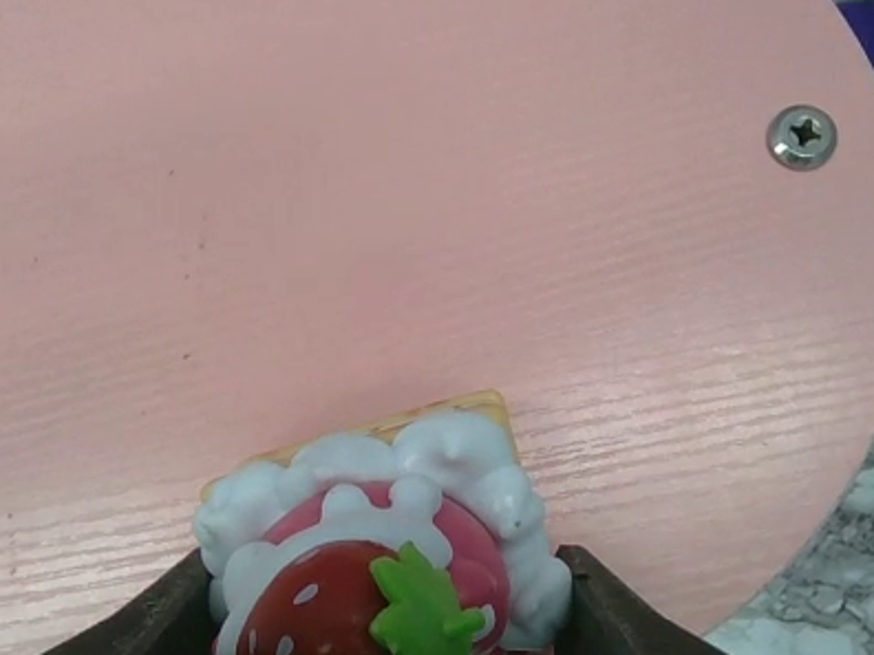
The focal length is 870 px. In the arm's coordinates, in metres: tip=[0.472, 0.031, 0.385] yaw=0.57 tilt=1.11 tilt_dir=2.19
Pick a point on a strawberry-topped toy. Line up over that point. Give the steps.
Strawberry-topped toy: at (369, 603)
Going straight down, the gripper lands at: (394, 562)
Gap right in the image ≈ 0.003 m
Gap up in the image ≈ -0.009 m
Image right, in the arm's axes = (cos(yaw), sin(yaw)) = (cos(0.57), sin(0.57)) = (0.842, 0.540)
Image up, in the arm's axes = (-sin(yaw), cos(yaw)) = (-0.540, 0.842)
Move = gap right · image right + gap up · image up = 0.003 · (0.842, 0.540) + (-0.009) · (-0.540, 0.842) = (0.007, -0.006) m
New position = tip + move = (0.472, 0.031) + (0.007, -0.006) = (0.479, 0.025) m
Distance to move = √(0.007² + (-0.006)²) = 0.009 m
Lined up before the move (within 0.02 m)? 0.009 < 0.02, so yes
